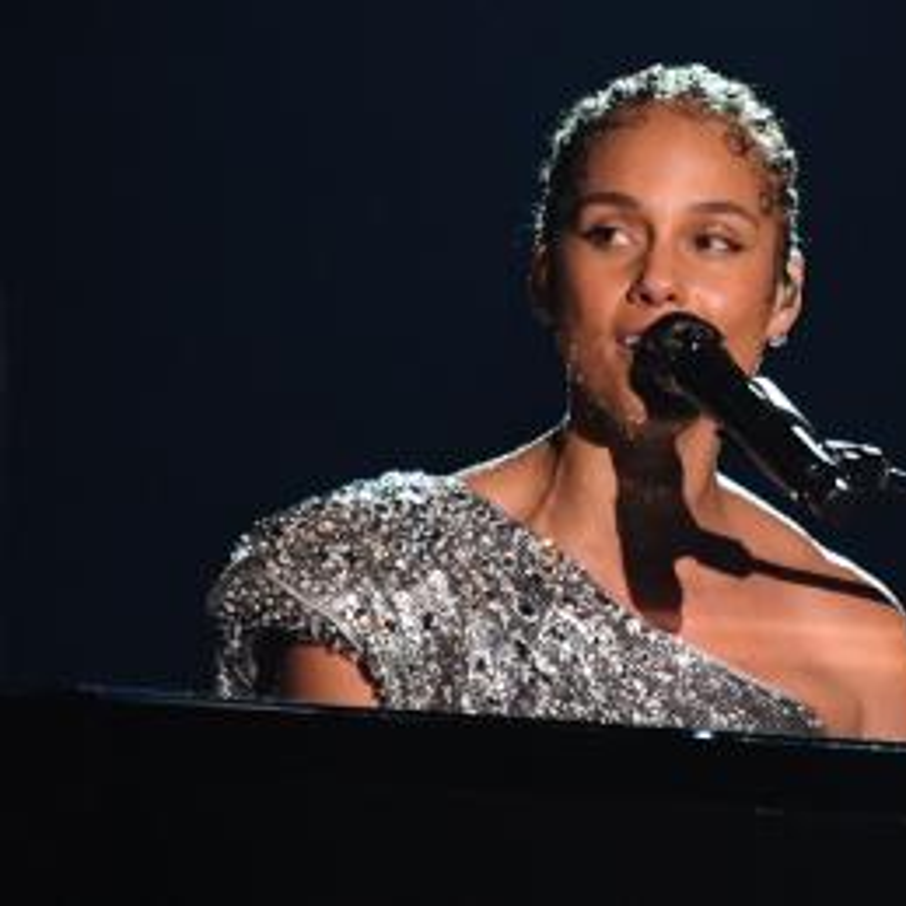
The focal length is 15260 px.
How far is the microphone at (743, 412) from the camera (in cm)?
801.9
